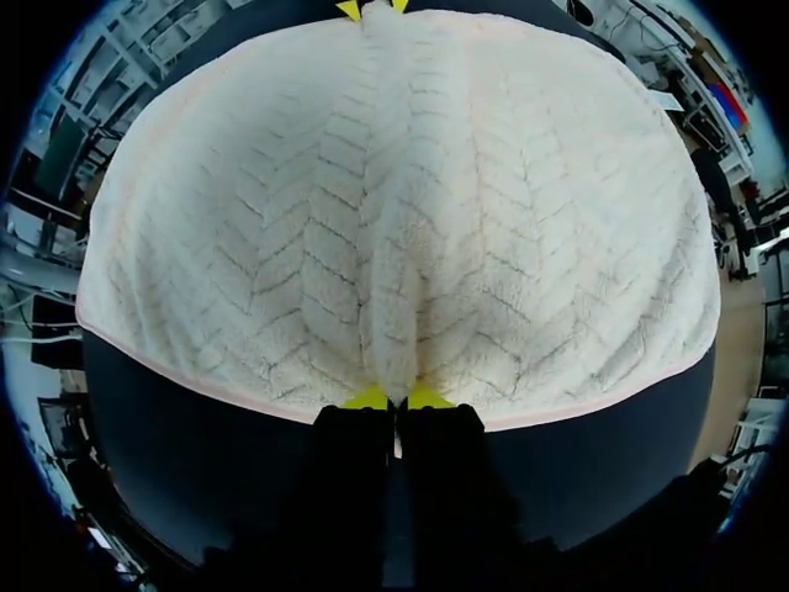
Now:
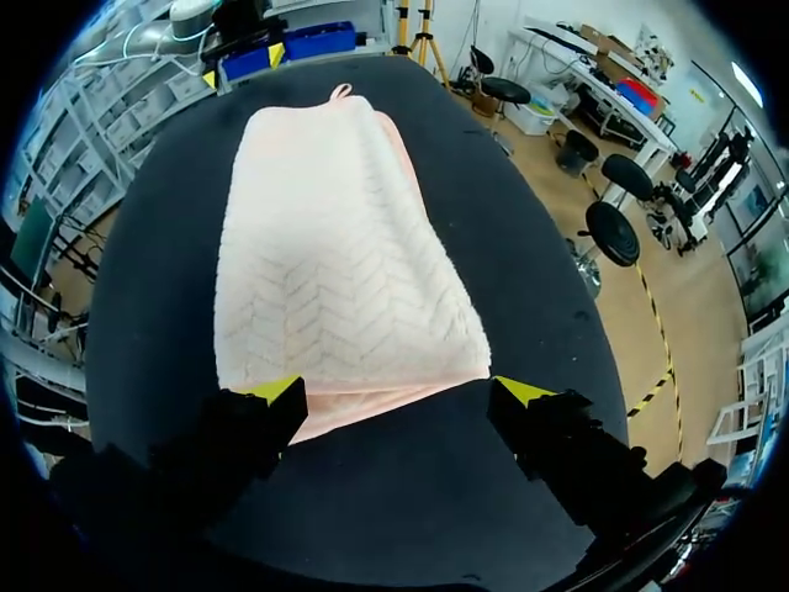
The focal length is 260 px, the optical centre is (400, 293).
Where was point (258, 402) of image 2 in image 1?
on the gripper
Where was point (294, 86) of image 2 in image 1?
out of view
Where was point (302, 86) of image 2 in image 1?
out of view
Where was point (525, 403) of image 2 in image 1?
on the gripper
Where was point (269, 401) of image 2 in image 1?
on the gripper
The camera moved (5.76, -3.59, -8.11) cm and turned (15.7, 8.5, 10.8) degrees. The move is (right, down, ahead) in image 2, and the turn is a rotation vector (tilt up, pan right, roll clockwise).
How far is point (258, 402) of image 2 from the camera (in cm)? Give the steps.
Same point in image 1: it moves with the camera, so can't triangulate
Depth by eye ≈ 7.3 cm
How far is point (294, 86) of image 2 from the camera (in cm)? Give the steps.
Same point in image 1: out of view, so can't triangulate
Depth by eye ≈ 38.2 cm
